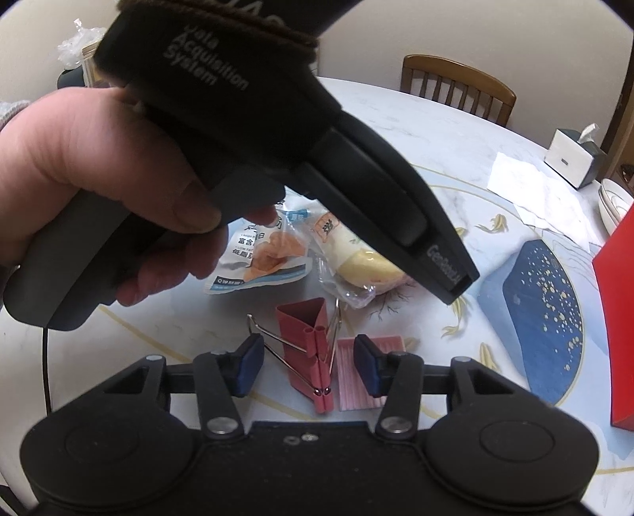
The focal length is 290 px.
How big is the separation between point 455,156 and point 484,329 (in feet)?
0.850

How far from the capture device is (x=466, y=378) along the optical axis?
0.246 ft

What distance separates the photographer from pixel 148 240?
9.5cm

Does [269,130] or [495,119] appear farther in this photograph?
[495,119]

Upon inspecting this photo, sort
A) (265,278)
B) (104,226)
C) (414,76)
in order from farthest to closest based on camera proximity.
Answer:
(414,76)
(265,278)
(104,226)

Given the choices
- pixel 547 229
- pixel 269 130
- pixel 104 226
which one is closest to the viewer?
pixel 269 130

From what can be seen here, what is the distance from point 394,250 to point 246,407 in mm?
127

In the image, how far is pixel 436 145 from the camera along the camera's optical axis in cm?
35.8

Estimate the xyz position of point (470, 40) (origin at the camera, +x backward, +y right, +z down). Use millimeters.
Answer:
(-722, 592, -855)

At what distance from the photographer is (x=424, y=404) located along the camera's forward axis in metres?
0.155

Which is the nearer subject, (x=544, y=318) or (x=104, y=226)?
(x=104, y=226)

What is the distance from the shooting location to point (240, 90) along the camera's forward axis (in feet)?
0.160

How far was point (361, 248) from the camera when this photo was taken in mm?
176

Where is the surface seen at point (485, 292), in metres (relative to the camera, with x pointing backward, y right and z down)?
(-0.207, 0.140, 0.017)

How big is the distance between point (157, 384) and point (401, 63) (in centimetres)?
126.3

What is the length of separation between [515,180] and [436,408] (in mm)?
328

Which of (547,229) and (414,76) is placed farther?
(414,76)

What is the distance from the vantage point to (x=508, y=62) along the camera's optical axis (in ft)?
2.329

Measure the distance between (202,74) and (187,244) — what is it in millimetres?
75

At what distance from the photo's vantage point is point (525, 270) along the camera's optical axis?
0.730ft

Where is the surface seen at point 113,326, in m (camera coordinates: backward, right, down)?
(-0.179, -0.146, 0.041)

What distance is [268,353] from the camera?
175 mm

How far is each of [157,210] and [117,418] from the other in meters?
0.054
